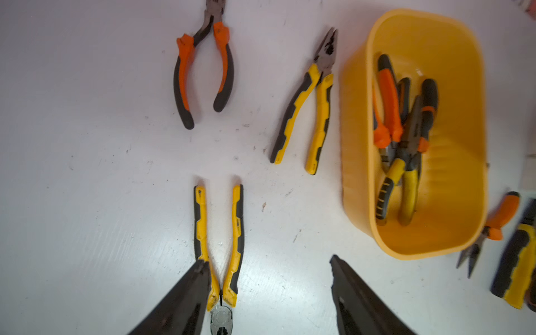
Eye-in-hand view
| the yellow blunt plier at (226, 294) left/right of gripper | left |
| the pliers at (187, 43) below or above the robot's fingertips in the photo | above |
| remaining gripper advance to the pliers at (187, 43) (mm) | 163 |
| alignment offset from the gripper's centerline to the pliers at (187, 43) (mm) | 84 to the left / 105 up |
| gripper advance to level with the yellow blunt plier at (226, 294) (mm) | 59 |
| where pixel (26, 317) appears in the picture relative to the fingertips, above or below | below |
